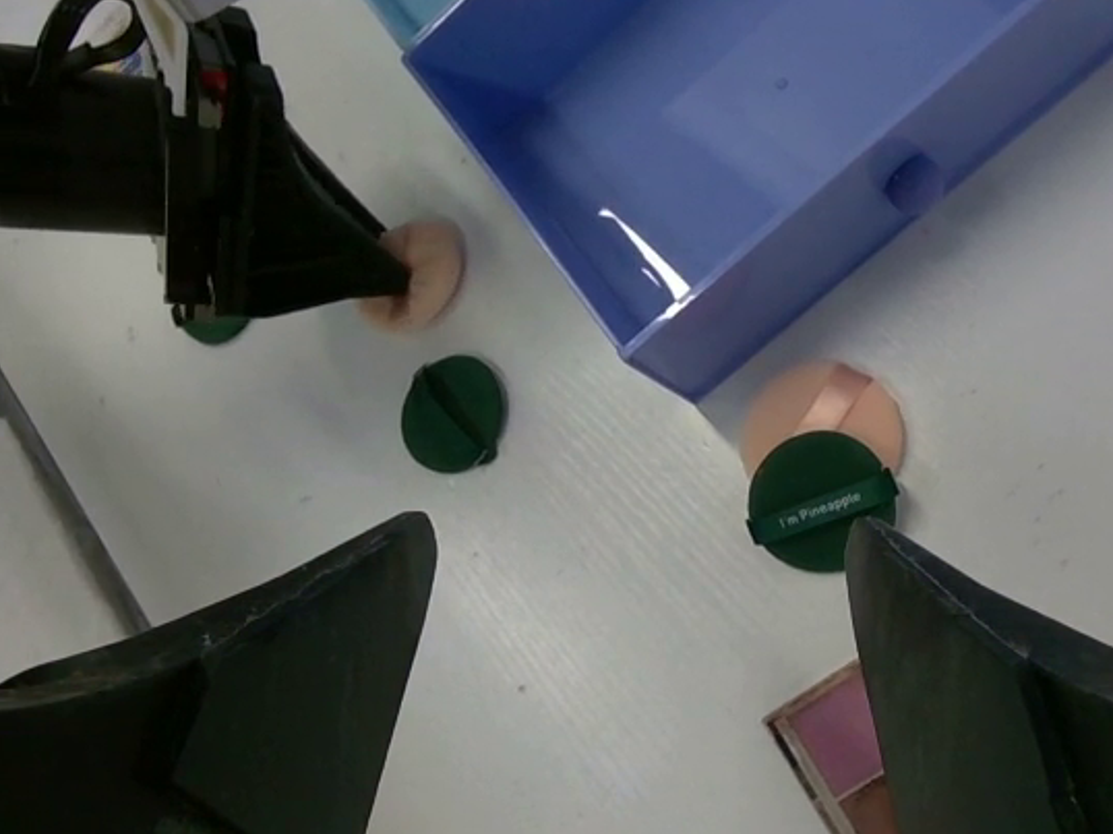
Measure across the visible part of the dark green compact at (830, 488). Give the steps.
True size: about 5.1 cm
Endpoints: (766, 548), (871, 451)
Size in pixels = sqrt((871 - 766)^2 + (548 - 451)^2) = 143 px
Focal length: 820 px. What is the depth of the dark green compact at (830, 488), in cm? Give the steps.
Distance = focal length * true size / size in pixels = 820 * 5.1 / 143 = 29.2 cm
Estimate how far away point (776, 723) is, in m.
0.291
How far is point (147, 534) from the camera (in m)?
0.419
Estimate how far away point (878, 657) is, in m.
0.126
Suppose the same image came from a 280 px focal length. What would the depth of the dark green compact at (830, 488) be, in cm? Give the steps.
Distance = focal length * true size / size in pixels = 280 * 5.1 / 143 = 10.0 cm
